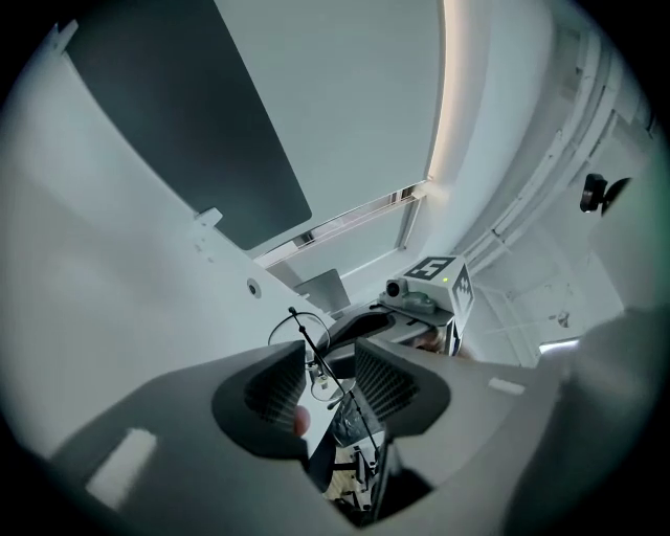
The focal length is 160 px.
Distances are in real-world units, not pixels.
distance from point (x=408, y=198) to point (x=411, y=166)?
30.6 centimetres
distance from point (x=429, y=336) to point (x=463, y=213)?
156.5 centimetres
distance from point (x=217, y=197) to point (x=240, y=152)?
11.5 centimetres
which of point (x=240, y=152) and point (x=217, y=197) does the camera see from farther away
point (x=217, y=197)
